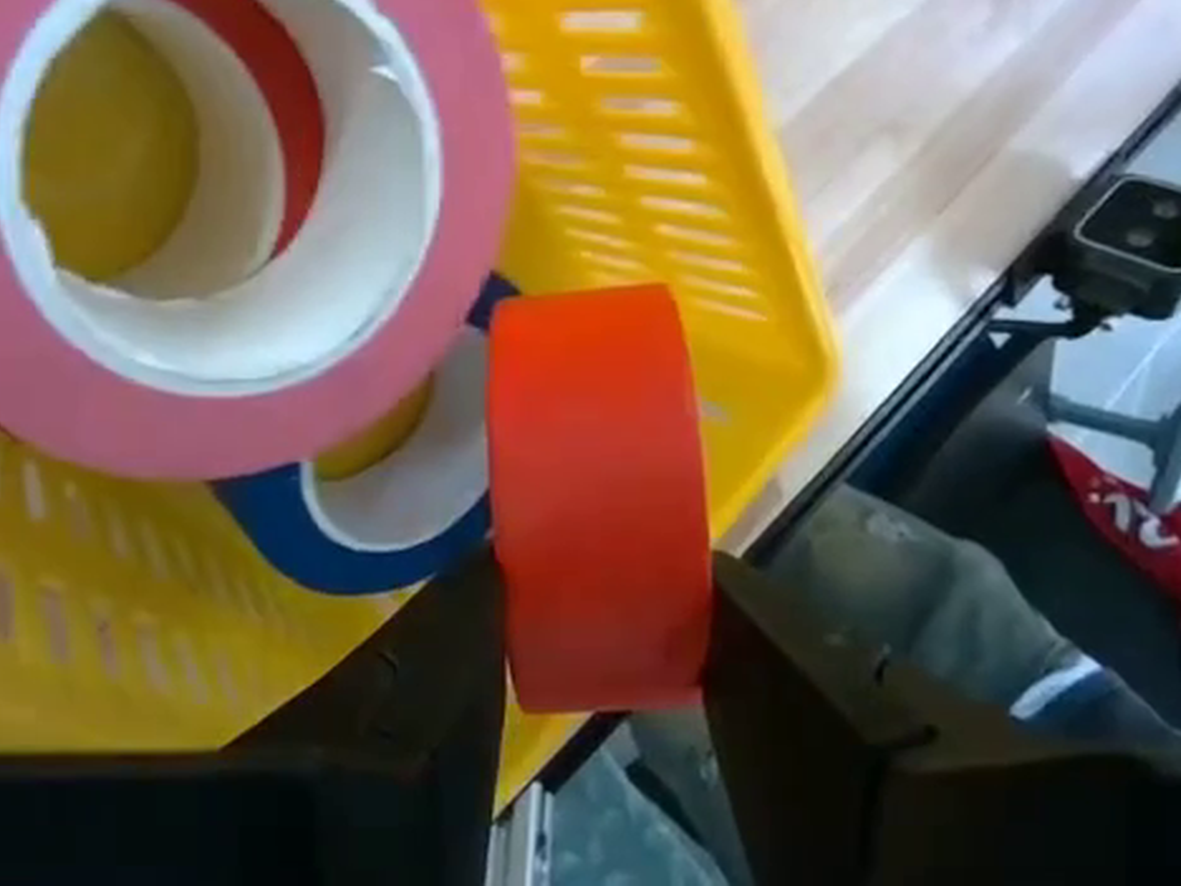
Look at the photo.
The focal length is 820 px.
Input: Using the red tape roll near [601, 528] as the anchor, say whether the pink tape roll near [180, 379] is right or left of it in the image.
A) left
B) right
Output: A
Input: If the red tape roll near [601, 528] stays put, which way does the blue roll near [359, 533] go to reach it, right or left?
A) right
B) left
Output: A
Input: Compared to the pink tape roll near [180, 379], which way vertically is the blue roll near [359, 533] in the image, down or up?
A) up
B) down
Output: B
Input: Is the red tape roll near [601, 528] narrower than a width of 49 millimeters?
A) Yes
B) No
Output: A
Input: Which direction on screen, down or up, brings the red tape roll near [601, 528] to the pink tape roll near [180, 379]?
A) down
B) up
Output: B
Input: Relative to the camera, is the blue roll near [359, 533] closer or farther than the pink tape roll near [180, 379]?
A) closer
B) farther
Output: B
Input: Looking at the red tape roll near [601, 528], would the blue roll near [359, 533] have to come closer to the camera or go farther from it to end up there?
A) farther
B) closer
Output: B
